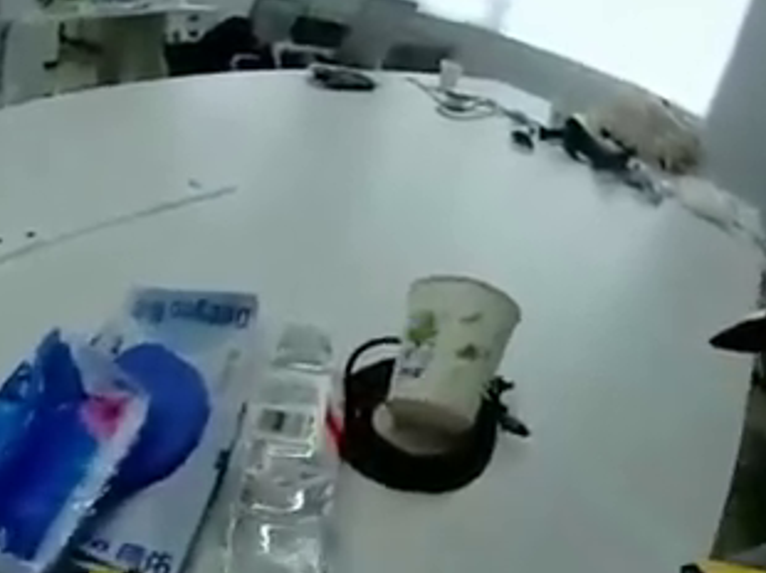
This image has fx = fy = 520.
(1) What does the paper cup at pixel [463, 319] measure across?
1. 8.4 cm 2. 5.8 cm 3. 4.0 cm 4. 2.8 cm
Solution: 2
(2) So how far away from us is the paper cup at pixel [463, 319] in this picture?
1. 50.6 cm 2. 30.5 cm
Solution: 2
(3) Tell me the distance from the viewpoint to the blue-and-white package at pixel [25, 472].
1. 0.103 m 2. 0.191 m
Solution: 2
